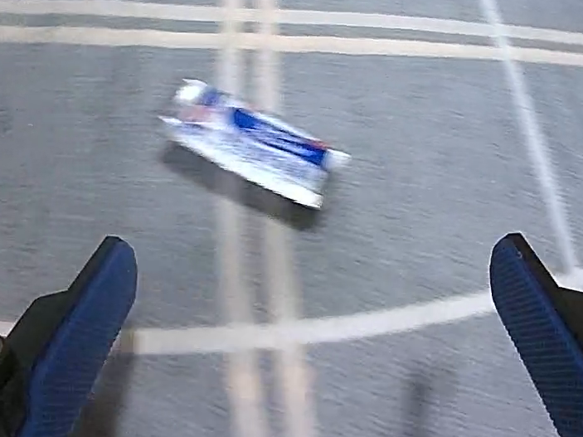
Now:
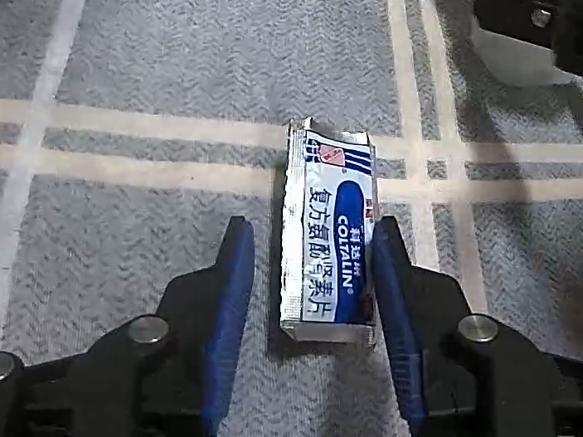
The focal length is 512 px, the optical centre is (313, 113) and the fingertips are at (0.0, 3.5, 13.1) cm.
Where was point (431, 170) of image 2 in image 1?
[240, 28]
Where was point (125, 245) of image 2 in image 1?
[13, 76]
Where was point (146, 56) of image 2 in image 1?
out of view
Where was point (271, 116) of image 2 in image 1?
out of view
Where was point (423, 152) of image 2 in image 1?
[235, 16]
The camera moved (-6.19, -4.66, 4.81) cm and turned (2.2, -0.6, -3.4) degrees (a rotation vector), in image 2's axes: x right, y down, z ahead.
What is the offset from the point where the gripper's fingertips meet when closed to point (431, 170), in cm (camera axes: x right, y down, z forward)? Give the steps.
Same point in image 1: (240, 28)
Lens distortion: small
Corrected for the turn = (240, 28) rotated by (-2.2, 0.6, 3.4) degrees = (250, 44)
Disparity in x = 250 − 431 = -181 px
Pixels from centre = 250 − 313 = -63 px
Depth = (focal length × move right − pixels from centre × move ahead) ÷ disparity = (512 × (-6.19) − (-63) × 4.81) ÷ (-181) = (-3169.28 − (-303.03)) ÷ (-181) = -2866.25 ÷ (-181) = 15.8 cm
Right of the camera = (x − centre x) × depth ÷ focal length = (431 − 313) × 15.8 ÷ 512 = 3.6 cm
Down from the camera = (y − centre y) × depth ÷ focal length = (170 − 113) × 15.8 ÷ 512 = 1.8 cm
From the fingertips = (right, down, depth) − fingertips = (3.6, 1.8, 15.8) − (0.0, 3.5, 13.1) = (3.6, -1.7, 2.7) cm
Between the fingers? no
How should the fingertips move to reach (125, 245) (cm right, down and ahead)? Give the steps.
Same point in image 1: (13, 76)
Lens distortion: too large to triangulate
Estimated depth ≈ 11.7 cm
Right of the camera ≈ -4.6 cm
Down from the camera ≈ 3.3 cm
From the fingertips = (right, down, depth) − fingertips = (-4.6, 3.3, 11.7) − (0.0, 3.5, 13.1) = (-4.6, -0.2, -1.4) cm
Between the fingers? maybe
